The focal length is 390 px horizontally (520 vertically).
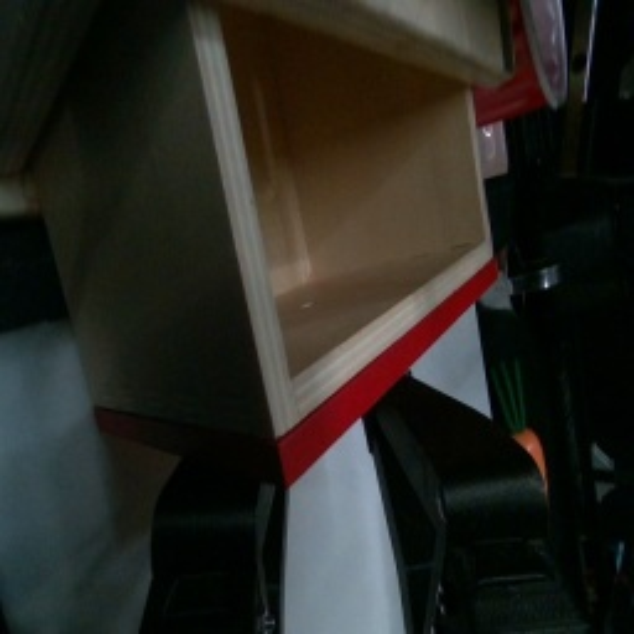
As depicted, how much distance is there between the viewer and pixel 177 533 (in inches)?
2.73

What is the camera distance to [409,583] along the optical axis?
100mm

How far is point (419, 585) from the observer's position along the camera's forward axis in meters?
0.10

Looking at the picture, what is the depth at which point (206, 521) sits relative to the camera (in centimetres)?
7.0

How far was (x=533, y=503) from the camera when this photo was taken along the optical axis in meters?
0.07

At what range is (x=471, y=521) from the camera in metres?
0.07

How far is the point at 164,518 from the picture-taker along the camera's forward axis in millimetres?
70
